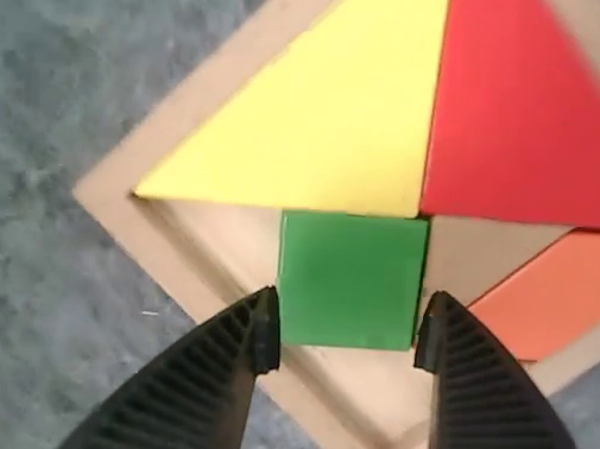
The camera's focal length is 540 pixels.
depth of the point at (430,138): 129 mm
camera range to the point at (342,121): 130 mm
depth to the point at (364,146): 131 mm
distance between the point at (364,146) and the point at (271,359): 54 mm
the point at (209,44) depth estimate: 134 mm
farther of the point at (272,265) and the point at (271,359): the point at (272,265)
distance from camera to the point at (202,212): 145 mm
